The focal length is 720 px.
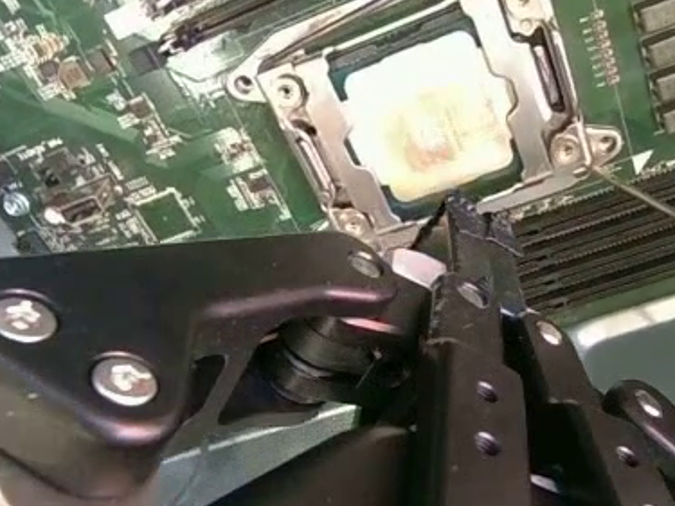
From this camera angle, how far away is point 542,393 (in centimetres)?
10.4

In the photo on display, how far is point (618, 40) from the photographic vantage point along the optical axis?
0.195m

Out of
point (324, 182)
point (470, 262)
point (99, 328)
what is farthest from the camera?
point (324, 182)

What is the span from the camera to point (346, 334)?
107 millimetres

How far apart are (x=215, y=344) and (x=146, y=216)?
6.29 inches

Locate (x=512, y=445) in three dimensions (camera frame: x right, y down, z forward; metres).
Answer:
(0.021, 0.023, 0.082)

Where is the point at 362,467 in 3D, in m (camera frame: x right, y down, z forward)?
(0.003, 0.024, 0.078)

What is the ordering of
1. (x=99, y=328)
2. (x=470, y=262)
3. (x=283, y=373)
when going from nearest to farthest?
1. (x=99, y=328)
2. (x=283, y=373)
3. (x=470, y=262)

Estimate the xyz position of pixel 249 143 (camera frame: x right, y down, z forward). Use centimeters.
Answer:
(-2.6, -3.3, 22.4)

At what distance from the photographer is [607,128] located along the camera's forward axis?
0.208 metres

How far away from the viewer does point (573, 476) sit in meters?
0.088

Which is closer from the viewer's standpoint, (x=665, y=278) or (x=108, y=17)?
(x=108, y=17)

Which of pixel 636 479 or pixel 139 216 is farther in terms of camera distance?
pixel 139 216

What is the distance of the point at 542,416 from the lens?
10.1cm

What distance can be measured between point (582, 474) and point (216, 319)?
4.9 cm

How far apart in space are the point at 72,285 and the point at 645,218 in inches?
7.44

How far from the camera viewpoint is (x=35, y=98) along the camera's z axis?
0.224 m

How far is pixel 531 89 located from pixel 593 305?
84 mm

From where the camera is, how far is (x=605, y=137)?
0.693 feet

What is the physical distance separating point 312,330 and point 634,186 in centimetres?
15.0

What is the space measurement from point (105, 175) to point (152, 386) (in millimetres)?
175

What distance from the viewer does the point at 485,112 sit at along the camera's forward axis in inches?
7.97

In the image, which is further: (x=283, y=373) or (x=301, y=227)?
(x=301, y=227)
